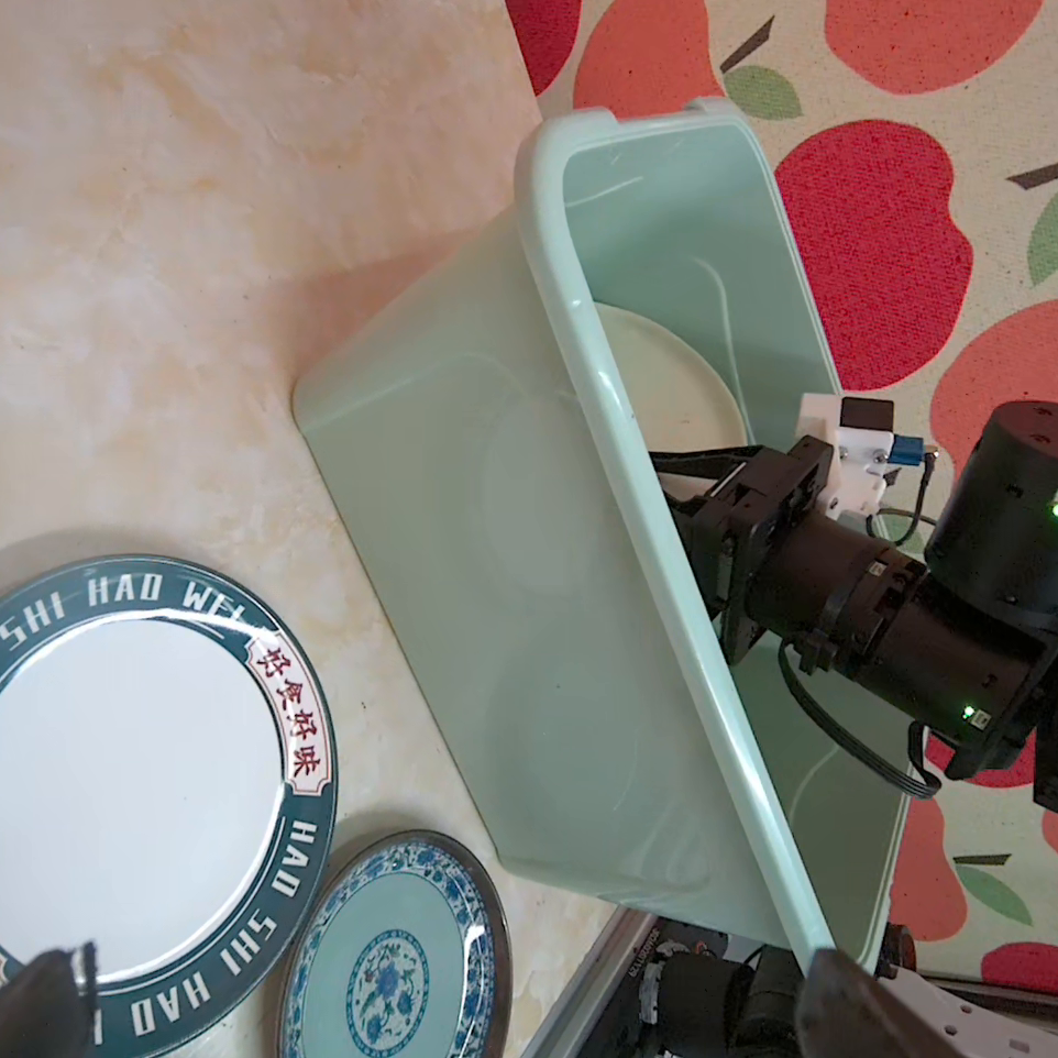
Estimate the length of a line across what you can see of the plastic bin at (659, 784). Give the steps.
True size ≈ 30.0 cm
Edges: (507, 211), (738, 932)
Apparent size = √((738 − 507)² + (932 − 211)²) = 757 px
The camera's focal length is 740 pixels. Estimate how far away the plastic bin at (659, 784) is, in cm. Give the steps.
Depth = focal length × true size / apparent size = 740 × 30.0 / 757 = 29.3 cm
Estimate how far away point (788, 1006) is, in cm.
43.1
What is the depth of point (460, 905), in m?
0.41
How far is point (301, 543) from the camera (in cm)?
38.5
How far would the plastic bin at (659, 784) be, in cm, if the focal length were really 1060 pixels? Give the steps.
Depth = focal length × true size / apparent size = 1060 × 30.0 / 757 = 42.0 cm
